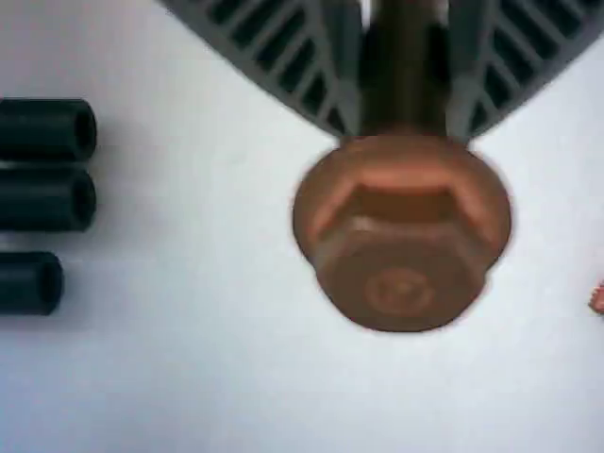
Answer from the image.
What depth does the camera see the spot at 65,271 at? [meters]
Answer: 0.262
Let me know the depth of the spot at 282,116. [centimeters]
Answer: 25.2
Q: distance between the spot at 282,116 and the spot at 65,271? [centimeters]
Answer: 16.1
